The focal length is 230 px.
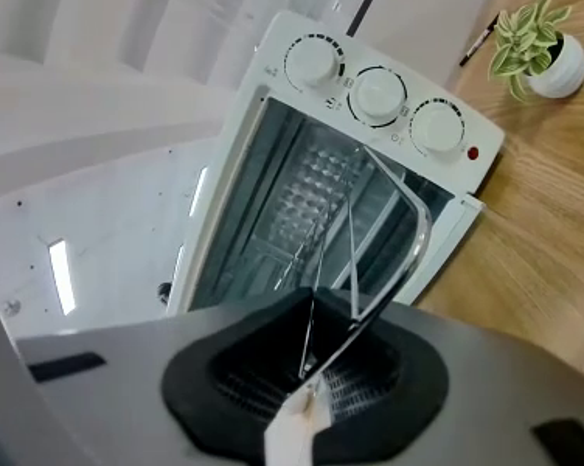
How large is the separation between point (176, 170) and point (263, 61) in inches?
184.48

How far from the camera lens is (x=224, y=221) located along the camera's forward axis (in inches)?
10.80

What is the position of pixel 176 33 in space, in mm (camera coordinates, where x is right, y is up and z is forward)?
(-1674, 2568, 2281)

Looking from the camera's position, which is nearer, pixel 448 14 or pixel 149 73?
pixel 448 14

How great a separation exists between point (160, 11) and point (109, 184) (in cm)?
245.0

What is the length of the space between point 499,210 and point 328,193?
12.81 inches

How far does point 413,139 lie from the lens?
0.175 metres

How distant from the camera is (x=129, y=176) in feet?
10.693

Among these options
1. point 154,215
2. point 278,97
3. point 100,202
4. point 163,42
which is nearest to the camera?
point 278,97

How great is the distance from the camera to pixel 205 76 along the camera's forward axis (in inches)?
131.65

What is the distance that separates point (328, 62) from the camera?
150 millimetres

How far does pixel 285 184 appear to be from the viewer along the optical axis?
0.472 m

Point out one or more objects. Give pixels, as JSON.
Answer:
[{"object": "rim wire", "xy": [424, 227]}]

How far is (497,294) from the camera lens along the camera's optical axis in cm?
14.9

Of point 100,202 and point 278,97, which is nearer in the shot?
point 278,97

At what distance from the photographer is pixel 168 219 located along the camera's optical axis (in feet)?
15.592

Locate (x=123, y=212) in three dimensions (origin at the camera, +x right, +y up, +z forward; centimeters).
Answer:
(-276.8, 21.9, 348.1)

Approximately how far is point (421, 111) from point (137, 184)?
170.36 inches
